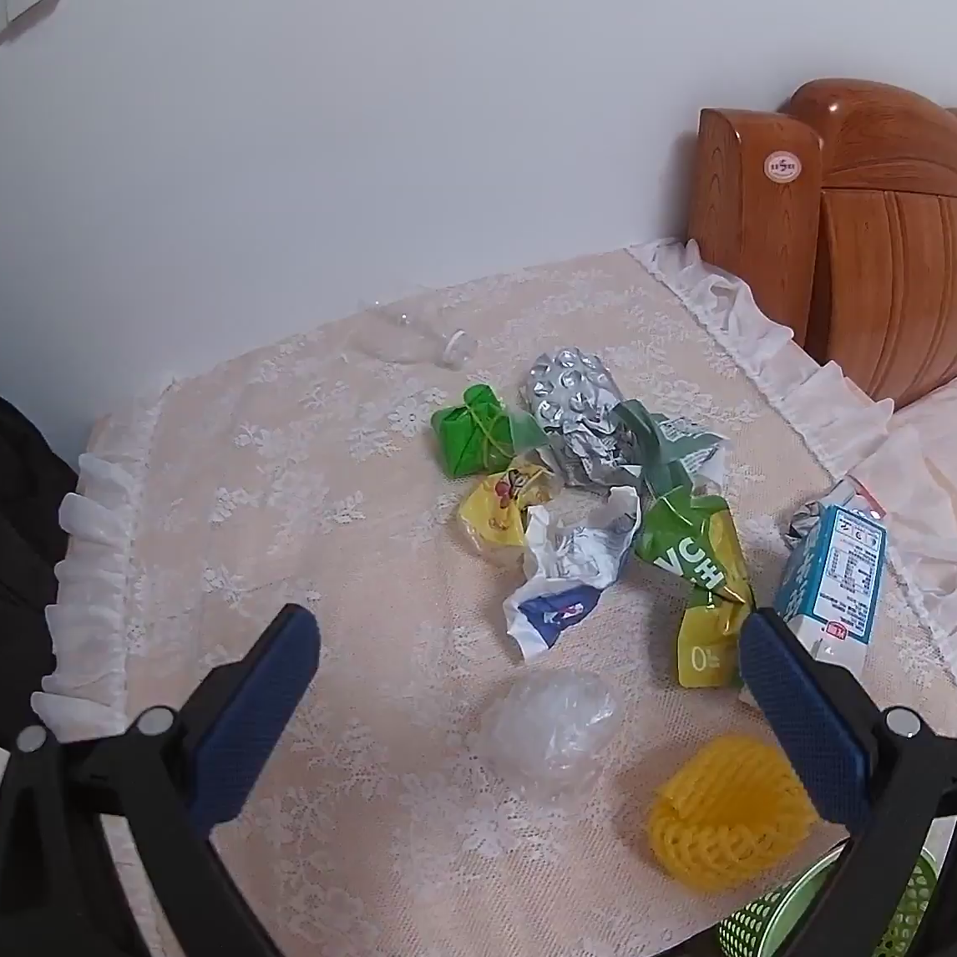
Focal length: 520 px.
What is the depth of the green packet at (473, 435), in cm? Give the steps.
Actual size ~ 6.0 cm
Endpoints: (441, 454), (515, 411)
Apparent size = sqrt((515 - 441)**2 + (454 - 411)**2) = 86 px
Distance = focal length * actual size / apparent size = 520 * 6.0 / 86 = 36.3 cm
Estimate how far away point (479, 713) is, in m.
0.258
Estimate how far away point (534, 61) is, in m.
0.370
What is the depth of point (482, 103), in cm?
39.0
